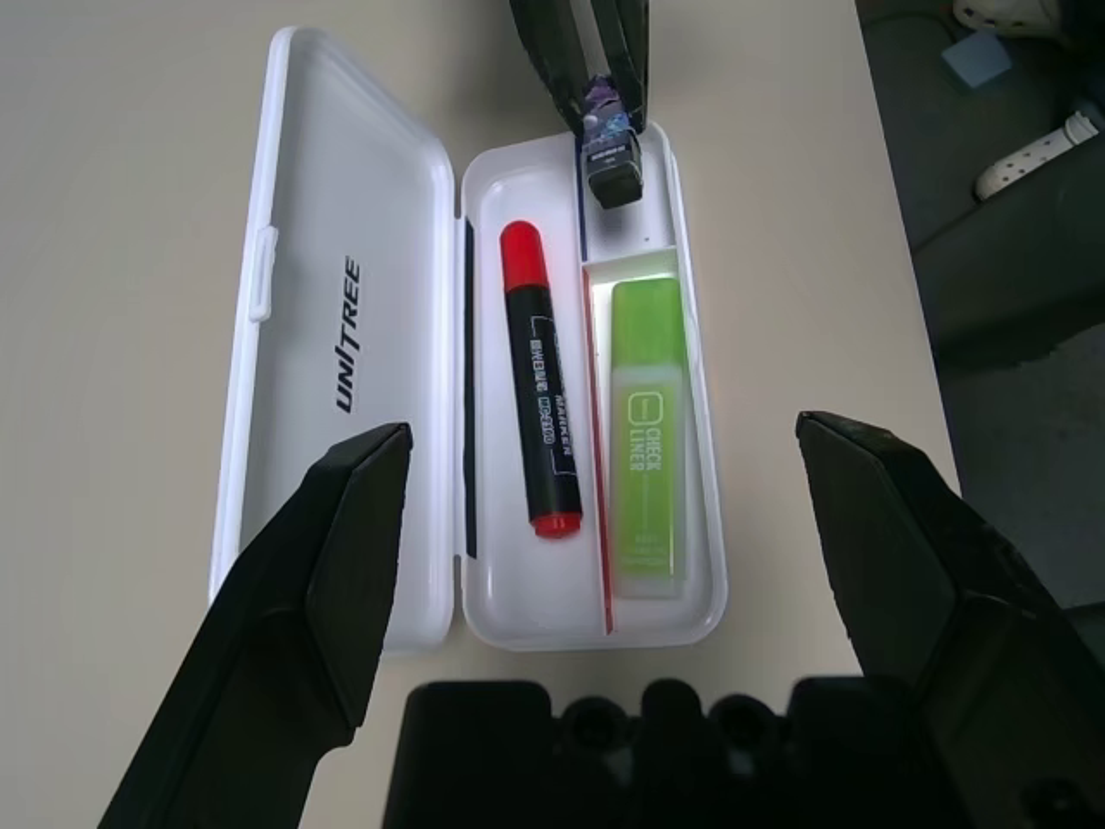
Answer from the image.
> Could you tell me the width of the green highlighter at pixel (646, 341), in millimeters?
23
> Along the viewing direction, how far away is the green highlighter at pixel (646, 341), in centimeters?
23.7
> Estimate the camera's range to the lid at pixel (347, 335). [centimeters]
21.6
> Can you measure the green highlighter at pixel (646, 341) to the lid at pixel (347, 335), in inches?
3.9
